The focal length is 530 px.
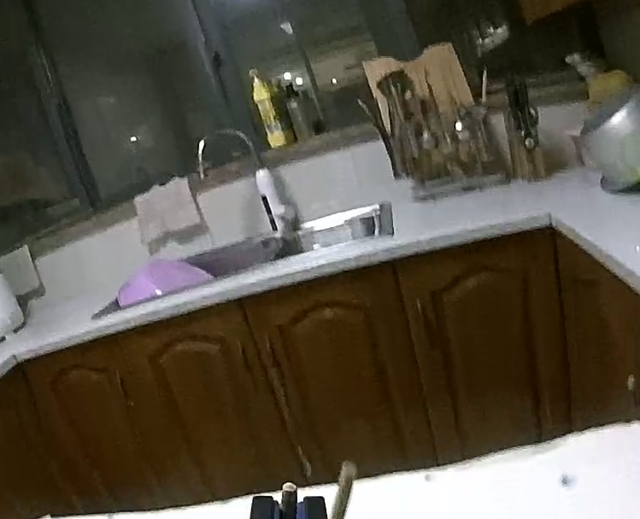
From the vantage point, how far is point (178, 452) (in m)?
1.32

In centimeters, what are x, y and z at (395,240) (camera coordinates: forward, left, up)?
(114.6, -16.3, 4.4)

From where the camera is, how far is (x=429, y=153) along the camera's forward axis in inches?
55.61

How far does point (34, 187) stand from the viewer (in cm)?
193.3

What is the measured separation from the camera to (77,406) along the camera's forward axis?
1323 millimetres

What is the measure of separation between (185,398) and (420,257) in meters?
0.68

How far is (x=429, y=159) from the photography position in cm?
141.9

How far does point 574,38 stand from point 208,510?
1782 millimetres

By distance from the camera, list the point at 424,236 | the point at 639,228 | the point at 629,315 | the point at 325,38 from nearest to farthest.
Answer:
1. the point at 629,315
2. the point at 639,228
3. the point at 424,236
4. the point at 325,38

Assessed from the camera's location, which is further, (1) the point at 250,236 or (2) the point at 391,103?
(1) the point at 250,236

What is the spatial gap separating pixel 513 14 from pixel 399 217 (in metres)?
0.89

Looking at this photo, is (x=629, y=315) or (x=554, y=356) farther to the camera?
(x=554, y=356)

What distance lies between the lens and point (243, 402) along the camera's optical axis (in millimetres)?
1256

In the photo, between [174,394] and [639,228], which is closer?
[639,228]

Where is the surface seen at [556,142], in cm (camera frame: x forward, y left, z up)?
(148.2, -72.0, 38.7)

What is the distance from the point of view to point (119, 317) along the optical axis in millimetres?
1248

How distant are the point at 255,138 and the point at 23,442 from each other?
120.3 cm

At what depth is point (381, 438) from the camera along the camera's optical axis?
124.1cm

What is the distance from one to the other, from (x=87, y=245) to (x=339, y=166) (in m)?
0.95

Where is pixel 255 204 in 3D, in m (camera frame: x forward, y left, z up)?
(1.676, 0.204, 0.179)

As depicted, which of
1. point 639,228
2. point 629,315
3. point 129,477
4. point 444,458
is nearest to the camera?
point 629,315

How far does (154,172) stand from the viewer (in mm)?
1864

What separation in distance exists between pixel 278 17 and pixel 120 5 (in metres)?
0.61
